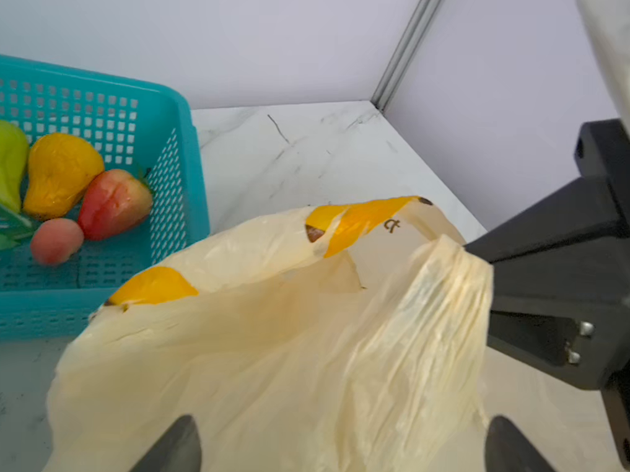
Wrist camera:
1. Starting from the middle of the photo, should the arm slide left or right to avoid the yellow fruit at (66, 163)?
right
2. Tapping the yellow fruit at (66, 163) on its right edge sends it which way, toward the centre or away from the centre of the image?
away from the centre
